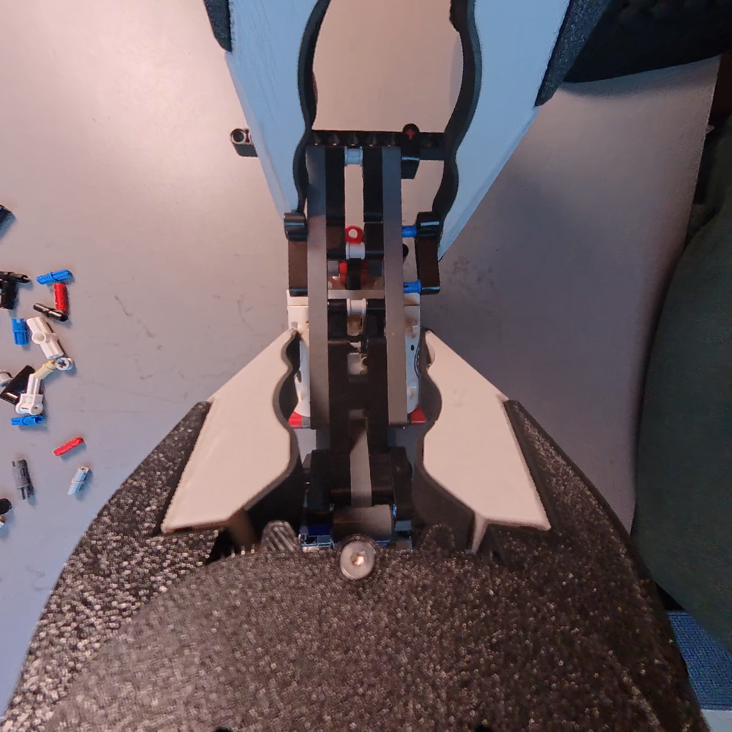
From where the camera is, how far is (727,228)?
0.182m

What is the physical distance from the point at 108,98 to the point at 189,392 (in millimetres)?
181

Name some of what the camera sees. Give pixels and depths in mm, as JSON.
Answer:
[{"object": "table", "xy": [138, 178], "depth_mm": 186}, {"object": "lego model", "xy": [356, 301], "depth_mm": 131}]

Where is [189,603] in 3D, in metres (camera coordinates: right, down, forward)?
(-0.027, 0.036, 0.047)

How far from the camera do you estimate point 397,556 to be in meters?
0.053

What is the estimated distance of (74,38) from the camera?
0.593ft

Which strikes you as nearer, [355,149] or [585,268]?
[355,149]

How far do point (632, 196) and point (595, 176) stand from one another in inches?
1.16

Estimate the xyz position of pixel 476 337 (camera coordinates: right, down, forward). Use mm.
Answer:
(74, -19, 204)

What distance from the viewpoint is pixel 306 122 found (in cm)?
9.7

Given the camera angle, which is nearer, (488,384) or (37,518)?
(488,384)

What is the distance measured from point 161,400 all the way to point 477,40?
0.716 feet

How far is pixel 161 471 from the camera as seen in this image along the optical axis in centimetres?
7.1

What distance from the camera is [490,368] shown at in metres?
0.205

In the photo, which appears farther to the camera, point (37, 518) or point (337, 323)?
point (37, 518)

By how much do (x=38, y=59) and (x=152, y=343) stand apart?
176 mm

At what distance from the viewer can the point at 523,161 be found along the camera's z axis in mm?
203

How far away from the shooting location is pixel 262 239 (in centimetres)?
19.2
